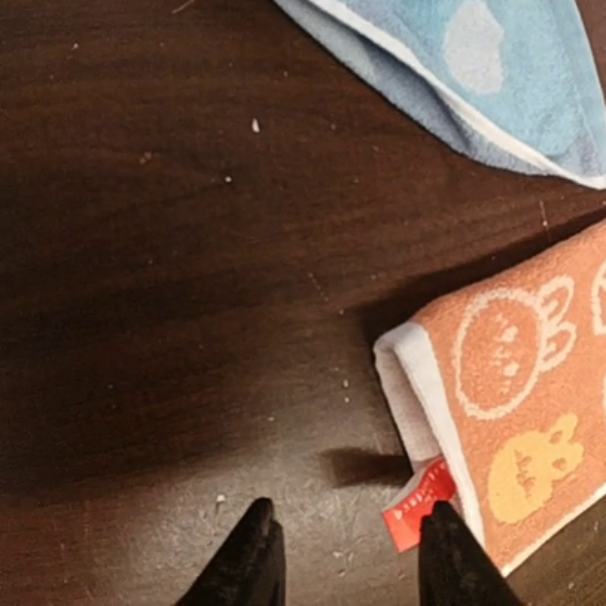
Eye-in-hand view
Input: Is more or less of the orange towel seen at (547, 375) found on the photo's left half than on its right half?
Output: less
Input: Which image half, right or left, should the arm drop a lid in so it is on the other side from the orange towel seen at (547, 375)?
Output: left
